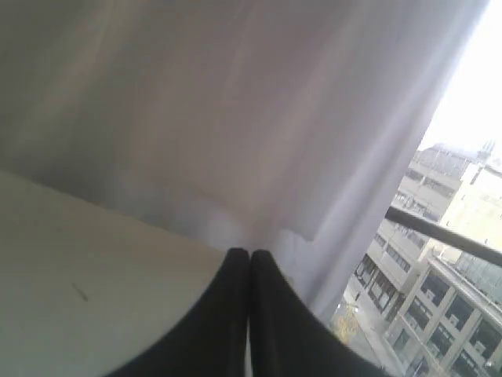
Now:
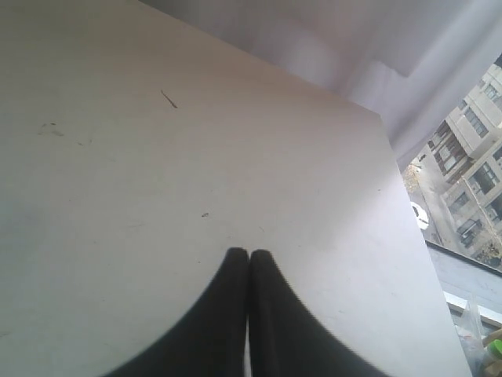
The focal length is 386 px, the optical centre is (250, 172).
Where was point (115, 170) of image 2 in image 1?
out of view
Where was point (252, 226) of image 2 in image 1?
out of view
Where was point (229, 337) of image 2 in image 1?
on the gripper
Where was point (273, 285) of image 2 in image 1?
on the gripper
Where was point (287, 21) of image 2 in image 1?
[203, 200]
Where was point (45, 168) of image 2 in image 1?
out of view
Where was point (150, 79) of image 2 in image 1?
[65, 276]
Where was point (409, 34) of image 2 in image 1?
[307, 205]
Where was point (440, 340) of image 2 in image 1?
out of view
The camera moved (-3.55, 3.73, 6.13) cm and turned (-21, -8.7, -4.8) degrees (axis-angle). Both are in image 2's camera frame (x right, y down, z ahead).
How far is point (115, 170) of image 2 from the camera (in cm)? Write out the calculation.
Match in image 1: out of view, so can't triangulate
Estimated depth ≈ 35.5 cm
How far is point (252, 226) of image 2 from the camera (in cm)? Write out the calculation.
Match in image 1: out of view, so can't triangulate
Estimated depth ≈ 37.3 cm
